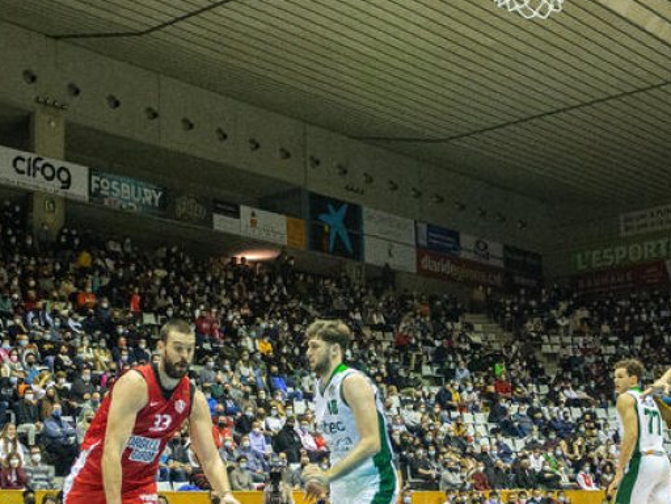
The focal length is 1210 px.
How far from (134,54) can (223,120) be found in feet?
11.7

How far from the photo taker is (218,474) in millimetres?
6985

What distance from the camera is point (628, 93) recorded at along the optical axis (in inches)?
1096

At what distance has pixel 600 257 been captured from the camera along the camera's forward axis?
40403mm

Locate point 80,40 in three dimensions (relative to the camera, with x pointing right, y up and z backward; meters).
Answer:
(-5.31, 4.41, -25.18)

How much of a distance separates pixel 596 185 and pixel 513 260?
11.9 ft

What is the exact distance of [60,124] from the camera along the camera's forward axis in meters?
25.5

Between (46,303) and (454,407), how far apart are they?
1007 centimetres

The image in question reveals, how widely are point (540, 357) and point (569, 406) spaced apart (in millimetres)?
4546

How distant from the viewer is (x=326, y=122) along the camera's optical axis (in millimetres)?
30927

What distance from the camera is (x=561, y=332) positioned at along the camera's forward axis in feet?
126

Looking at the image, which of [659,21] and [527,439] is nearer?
[659,21]

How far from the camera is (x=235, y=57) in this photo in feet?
83.8

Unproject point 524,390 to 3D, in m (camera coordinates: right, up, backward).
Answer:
(4.89, -3.57, -31.41)

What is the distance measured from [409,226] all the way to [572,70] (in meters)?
9.01

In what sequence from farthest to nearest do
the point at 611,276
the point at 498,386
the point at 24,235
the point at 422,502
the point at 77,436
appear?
the point at 611,276 → the point at 498,386 → the point at 24,235 → the point at 422,502 → the point at 77,436

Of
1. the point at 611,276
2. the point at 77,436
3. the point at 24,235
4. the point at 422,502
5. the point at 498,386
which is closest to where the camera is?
the point at 77,436

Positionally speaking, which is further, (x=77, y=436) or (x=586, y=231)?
(x=586, y=231)

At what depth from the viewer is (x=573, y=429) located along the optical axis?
29453 millimetres

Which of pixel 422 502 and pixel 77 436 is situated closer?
pixel 77 436

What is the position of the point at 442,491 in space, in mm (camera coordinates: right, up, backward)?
(1878, -4205, -21398)

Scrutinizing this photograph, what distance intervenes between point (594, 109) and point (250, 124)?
8293 millimetres

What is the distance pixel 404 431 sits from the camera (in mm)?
23934
